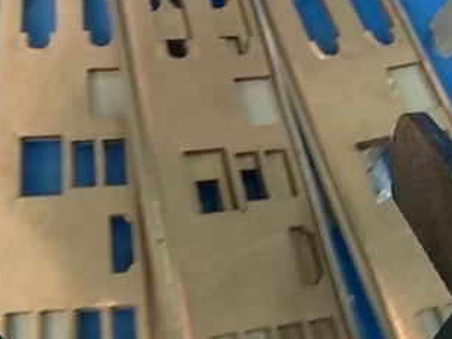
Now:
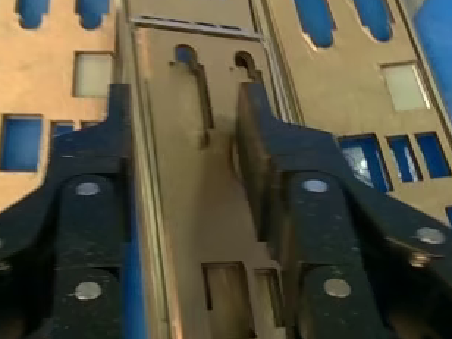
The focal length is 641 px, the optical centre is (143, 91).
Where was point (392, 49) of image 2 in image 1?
moved
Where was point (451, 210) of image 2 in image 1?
out of view
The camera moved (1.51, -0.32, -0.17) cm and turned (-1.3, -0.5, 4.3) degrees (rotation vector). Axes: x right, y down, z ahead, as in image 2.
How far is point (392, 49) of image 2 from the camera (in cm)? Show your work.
In image 1: it moved, so can't triangulate
Depth ≈ 19.4 cm
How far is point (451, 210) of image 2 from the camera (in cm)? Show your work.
In image 1: out of view, so can't triangulate
Depth ≈ 17.2 cm
